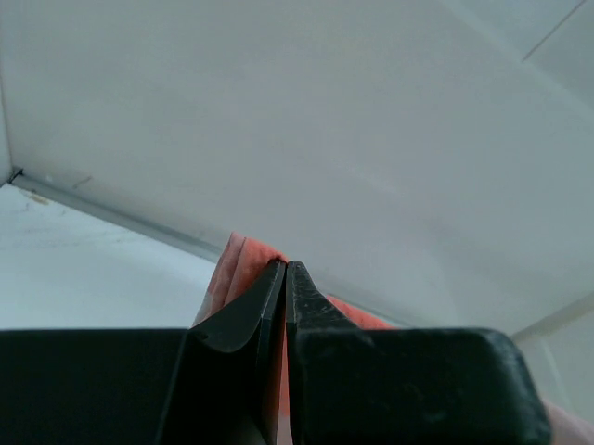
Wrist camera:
What's the camera depth reading for the spot at x=82, y=218 in millimeters? Tell me briefly. The camera is 640mm from the spot at x=82, y=218.
Could you estimate how far the spot at x=368, y=255 is from the camera in millimeters? Tell me briefly. The depth is 723mm.
The spot at x=82, y=218 is how far from the spot at x=383, y=127 in millimeters? Tell me briefly. I'd say 537mm.
The spot at x=0, y=319 vs the spot at x=109, y=288, which is nearer the lens? Tell me briefly. The spot at x=0, y=319.
What distance separates the spot at x=2, y=318 from the spot at x=0, y=319 in millimeters? Tell me briefly. I'd say 2mm.
How much distance separates the camera from the spot at x=383, y=127 in millimeters? Tell me briefly. The spot at x=383, y=127 sits about 520mm away.
Is the spot at x=2, y=318 less than 200mm away from where the picture was taken? Answer yes or no. no
In this picture, how far from the camera is the spot at x=459, y=62 in millimeters? Tell me briefly. 451mm from the camera.
